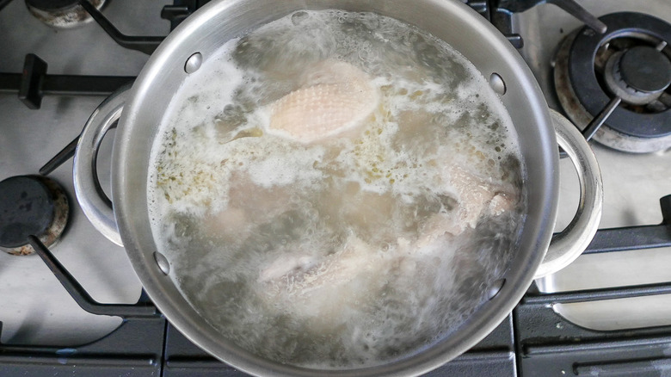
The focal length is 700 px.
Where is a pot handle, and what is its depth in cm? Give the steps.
Pixel: (586, 204)
Edges: (565, 266), (572, 123)
Size in the image = √((572 - 565)² + (266 - 123)²) = 143 px
Physical size ≈ 8.5 cm
Depth = focal length · physical size / size in the image = 700 · 8.5 / 143 = 41.6 cm
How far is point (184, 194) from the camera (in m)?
0.48
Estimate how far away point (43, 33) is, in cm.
51.5
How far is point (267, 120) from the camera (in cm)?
50.0
